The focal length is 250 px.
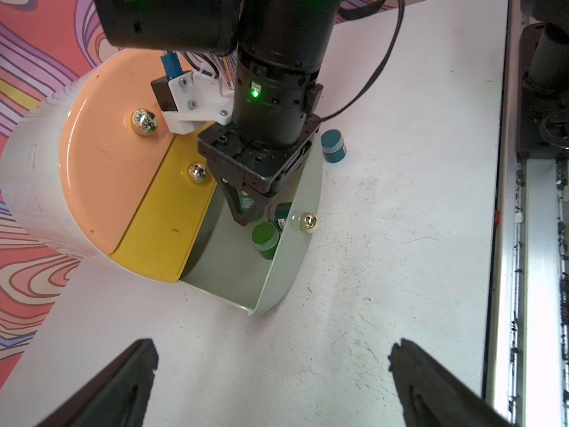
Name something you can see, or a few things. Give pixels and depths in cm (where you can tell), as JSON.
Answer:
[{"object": "grey-green bottom drawer", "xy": [284, 262]}, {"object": "loose teal can", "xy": [333, 146], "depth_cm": 36.3}]

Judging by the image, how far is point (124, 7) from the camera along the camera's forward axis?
110 millimetres

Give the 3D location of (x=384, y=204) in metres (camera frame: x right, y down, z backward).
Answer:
(0.123, -0.010, -0.324)

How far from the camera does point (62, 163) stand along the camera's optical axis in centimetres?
18.8

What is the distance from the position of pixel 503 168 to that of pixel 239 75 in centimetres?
29.6

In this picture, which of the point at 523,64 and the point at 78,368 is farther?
the point at 78,368

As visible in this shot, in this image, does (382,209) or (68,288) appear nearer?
(382,209)

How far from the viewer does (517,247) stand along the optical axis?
0.254 m

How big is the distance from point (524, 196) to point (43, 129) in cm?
45.8

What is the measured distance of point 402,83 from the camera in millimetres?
402

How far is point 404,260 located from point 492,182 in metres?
0.123

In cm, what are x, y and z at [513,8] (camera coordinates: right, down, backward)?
(33.0, -27.8, -38.1)

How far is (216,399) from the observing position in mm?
297

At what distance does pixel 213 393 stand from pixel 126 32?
336 mm

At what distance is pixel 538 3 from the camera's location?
239mm

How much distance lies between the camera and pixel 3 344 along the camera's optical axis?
0.484 m

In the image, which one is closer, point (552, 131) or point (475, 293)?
point (475, 293)

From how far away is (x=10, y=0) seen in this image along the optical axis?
0.444m
